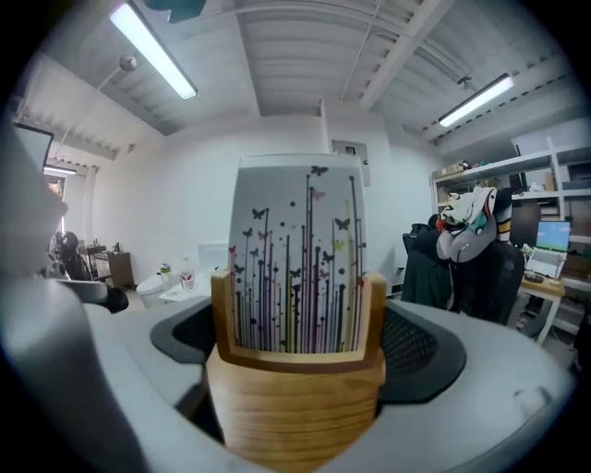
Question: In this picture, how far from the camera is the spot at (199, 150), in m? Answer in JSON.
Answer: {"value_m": 1.63}

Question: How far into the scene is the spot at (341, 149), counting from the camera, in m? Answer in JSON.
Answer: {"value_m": 1.55}

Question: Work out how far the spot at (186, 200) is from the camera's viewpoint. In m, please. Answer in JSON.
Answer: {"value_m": 1.66}

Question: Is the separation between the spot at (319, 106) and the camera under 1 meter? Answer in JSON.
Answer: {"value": false}

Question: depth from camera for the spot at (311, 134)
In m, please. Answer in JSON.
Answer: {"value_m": 1.70}

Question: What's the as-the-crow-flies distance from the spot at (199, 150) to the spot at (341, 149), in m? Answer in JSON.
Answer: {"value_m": 2.00}

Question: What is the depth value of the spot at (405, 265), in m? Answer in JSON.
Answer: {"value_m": 1.85}

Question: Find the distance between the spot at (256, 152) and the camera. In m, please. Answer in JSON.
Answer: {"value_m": 1.67}

